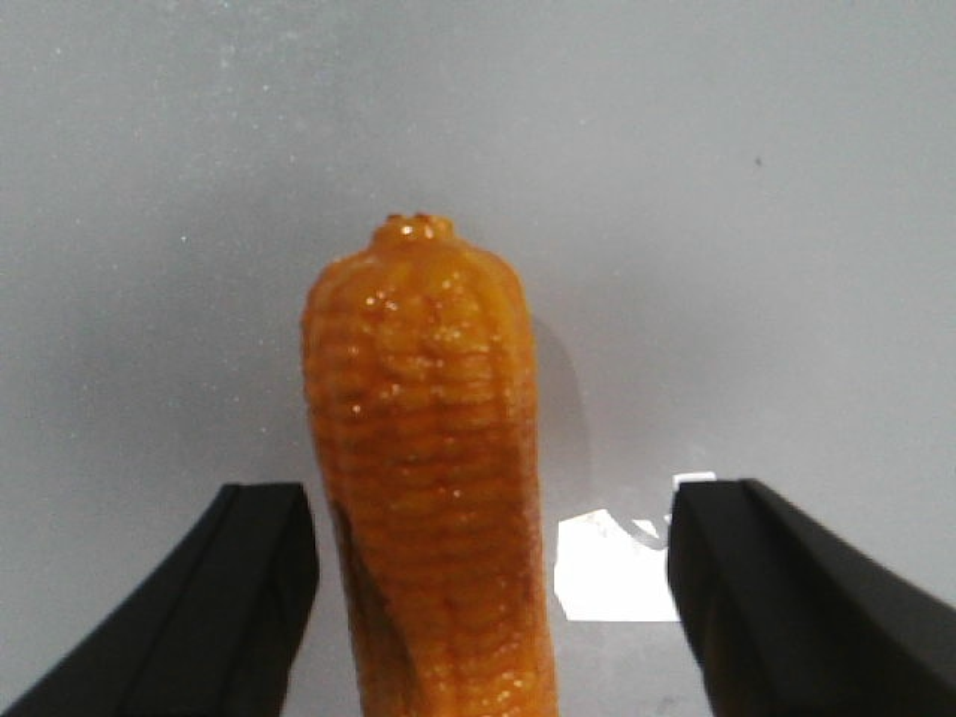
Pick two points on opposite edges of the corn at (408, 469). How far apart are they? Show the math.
Actual size ≈ 3.8 cm
Edge pixels: (324, 475), (535, 461)
Apparent size = √((535 − 324)² + (475 − 461)²) = 211 px
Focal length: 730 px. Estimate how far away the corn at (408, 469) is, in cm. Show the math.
Distance = focal length × actual size / apparent size = 730 × 3.8 / 211 = 13.1 cm
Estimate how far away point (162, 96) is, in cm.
16.5
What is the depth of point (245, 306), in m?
0.168
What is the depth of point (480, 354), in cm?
12.5
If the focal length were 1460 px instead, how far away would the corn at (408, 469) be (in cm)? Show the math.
Distance = focal length × actual size / apparent size = 1460 × 3.8 / 211 = 26.3 cm
